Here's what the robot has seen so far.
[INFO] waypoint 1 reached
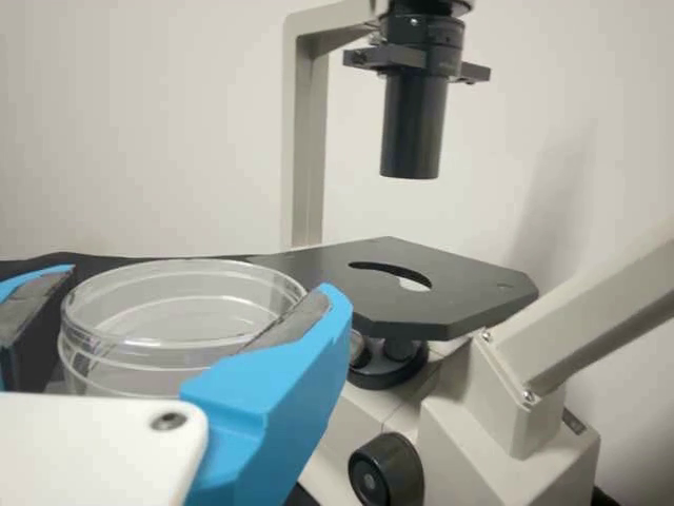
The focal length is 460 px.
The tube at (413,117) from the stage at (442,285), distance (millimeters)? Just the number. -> 125
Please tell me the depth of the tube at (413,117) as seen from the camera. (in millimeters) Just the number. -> 323
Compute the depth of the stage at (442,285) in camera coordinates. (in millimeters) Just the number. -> 345
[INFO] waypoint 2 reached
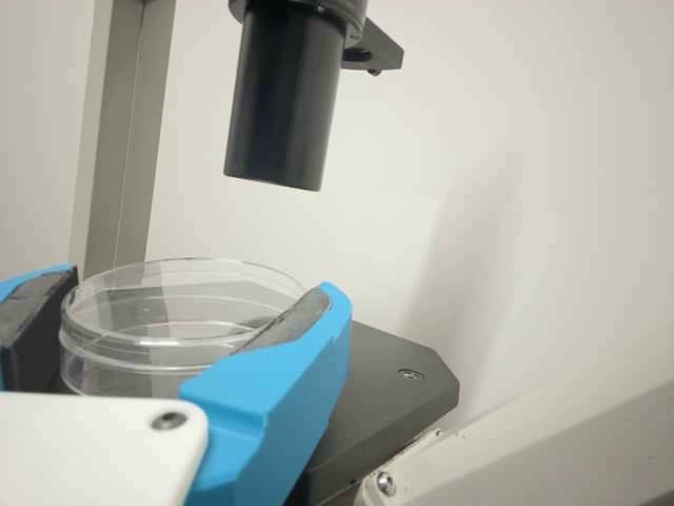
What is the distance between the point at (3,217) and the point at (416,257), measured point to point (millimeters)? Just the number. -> 720
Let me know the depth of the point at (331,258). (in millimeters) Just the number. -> 358
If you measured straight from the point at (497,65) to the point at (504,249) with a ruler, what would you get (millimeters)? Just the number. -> 123
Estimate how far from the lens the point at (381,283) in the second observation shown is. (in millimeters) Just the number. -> 346
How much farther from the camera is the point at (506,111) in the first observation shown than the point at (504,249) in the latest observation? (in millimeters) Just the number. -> 277
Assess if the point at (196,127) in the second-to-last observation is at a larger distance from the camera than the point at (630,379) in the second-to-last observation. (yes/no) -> yes
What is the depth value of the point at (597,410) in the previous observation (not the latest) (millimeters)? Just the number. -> 524
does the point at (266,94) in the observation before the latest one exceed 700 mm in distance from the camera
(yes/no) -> yes
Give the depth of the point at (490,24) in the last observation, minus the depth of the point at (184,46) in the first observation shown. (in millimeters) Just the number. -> -652
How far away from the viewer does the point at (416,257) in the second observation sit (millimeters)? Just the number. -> 336
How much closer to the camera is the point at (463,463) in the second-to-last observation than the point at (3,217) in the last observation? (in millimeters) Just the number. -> 466
